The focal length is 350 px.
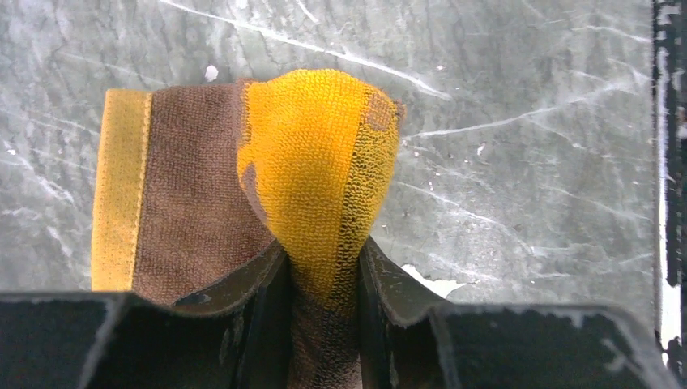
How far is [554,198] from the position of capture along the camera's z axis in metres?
0.179

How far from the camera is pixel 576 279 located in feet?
0.597

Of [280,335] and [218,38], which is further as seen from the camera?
[218,38]

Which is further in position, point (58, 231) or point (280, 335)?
point (58, 231)

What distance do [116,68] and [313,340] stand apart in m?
0.164

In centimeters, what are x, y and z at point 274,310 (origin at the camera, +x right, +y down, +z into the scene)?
(-1.8, 3.0, 9.2)

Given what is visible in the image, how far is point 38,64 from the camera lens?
0.174 m

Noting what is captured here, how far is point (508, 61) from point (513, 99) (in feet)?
0.062

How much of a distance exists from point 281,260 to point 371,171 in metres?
0.039

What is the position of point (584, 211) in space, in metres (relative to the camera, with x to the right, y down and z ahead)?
(0.126, 0.008, 0.180)

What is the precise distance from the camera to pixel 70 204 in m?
0.178

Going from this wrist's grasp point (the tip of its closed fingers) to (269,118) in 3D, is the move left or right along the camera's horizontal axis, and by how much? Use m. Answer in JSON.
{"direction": "left", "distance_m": 0.018}

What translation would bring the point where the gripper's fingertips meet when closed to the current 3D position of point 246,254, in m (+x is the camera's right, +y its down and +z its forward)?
(-0.035, 0.008, 0.002)

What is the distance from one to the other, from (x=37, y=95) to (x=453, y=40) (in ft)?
0.693

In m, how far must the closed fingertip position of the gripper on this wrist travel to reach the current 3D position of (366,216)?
0.039

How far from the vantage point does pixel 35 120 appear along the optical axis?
0.175m

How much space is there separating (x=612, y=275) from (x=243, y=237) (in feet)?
0.620

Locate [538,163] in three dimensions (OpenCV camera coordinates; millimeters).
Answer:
(100, -17, 178)

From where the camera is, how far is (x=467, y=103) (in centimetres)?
17.6

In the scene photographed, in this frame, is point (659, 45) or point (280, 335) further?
point (659, 45)

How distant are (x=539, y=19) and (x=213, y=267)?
0.644 ft

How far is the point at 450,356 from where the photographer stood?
3.4 cm

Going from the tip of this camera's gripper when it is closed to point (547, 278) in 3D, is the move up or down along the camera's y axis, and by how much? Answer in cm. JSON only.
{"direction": "down", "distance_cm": 2.5}

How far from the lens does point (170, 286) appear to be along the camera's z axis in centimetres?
14.8

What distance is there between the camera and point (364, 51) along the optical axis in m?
0.174
